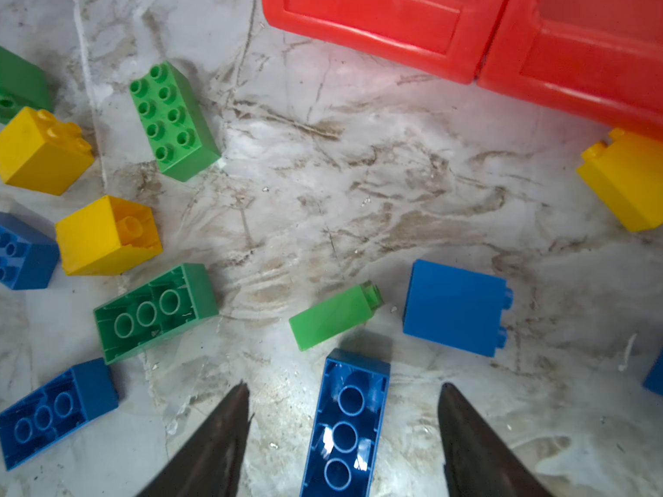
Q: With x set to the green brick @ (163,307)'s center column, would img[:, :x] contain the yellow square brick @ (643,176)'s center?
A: no
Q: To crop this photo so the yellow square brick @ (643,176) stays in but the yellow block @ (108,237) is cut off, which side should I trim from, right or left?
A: left
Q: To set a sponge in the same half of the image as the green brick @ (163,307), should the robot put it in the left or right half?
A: left
